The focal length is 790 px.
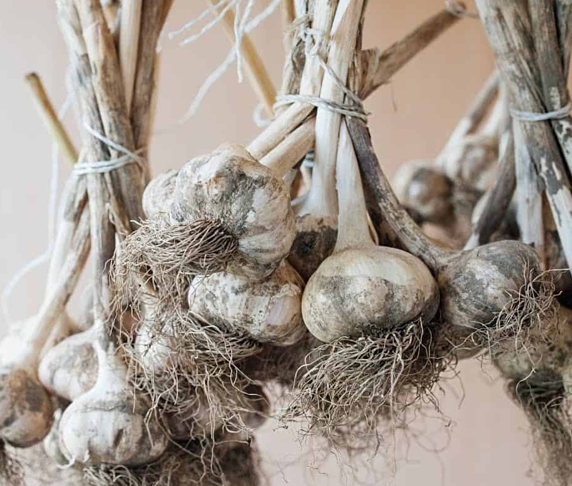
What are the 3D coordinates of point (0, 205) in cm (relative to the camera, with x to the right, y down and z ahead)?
(-37, -5, 102)

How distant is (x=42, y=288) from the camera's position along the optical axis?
102cm

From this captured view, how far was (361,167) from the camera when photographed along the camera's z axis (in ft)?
1.69

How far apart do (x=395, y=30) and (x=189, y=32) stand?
296 millimetres

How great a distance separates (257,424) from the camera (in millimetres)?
600

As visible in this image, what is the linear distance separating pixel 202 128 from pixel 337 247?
679 mm

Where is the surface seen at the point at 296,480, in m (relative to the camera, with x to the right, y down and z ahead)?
(0.01, 0.32, 1.05)

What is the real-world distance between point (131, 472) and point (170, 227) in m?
0.19

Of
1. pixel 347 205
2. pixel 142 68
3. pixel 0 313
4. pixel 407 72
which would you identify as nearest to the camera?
pixel 347 205

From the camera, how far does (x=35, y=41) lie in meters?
1.04

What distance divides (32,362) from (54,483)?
134mm

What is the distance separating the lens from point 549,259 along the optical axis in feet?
1.89

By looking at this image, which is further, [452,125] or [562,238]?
[452,125]

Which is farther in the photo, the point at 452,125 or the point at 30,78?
the point at 452,125

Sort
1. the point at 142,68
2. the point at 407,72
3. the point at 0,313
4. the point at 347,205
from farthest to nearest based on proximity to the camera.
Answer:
the point at 407,72 → the point at 0,313 → the point at 142,68 → the point at 347,205

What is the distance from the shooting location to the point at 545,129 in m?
0.55

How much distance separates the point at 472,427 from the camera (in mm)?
1101

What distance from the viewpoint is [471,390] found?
3.67 ft

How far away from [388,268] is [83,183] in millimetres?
258

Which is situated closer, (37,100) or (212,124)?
(37,100)

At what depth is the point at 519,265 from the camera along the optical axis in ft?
1.49

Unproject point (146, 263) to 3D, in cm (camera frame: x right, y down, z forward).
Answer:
(-8, 1, 45)

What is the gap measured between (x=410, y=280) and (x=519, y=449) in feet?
2.50
